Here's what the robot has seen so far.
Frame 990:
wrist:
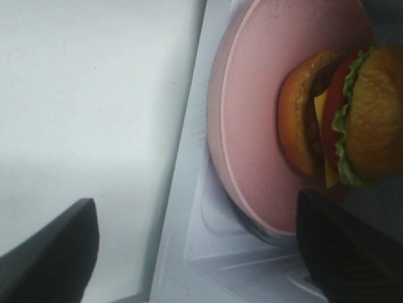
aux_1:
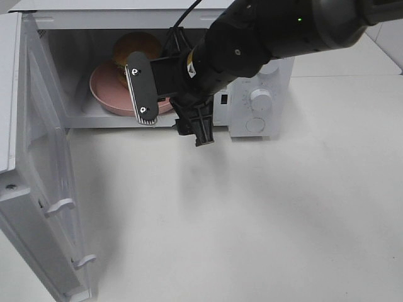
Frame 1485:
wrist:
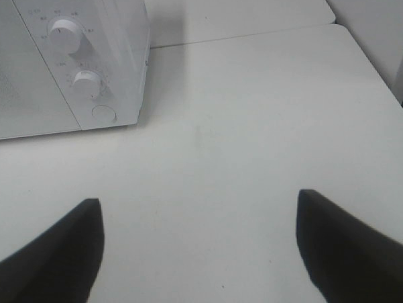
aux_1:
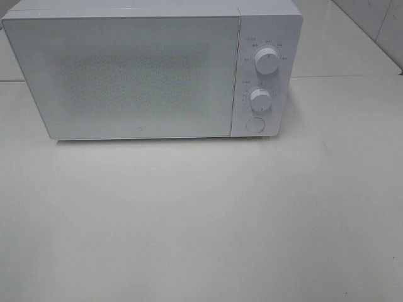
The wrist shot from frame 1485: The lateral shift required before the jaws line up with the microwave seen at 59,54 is 174 mm left.
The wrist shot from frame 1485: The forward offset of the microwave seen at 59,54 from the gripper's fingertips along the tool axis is 361 mm.
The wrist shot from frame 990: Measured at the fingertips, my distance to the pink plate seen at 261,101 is 179 mm.
